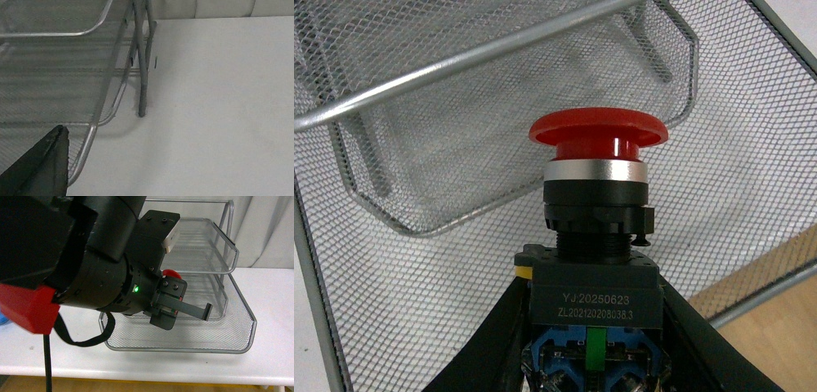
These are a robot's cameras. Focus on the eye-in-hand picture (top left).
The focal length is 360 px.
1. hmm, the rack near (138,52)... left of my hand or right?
Left.
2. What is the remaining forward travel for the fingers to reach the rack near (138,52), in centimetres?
37.6cm.
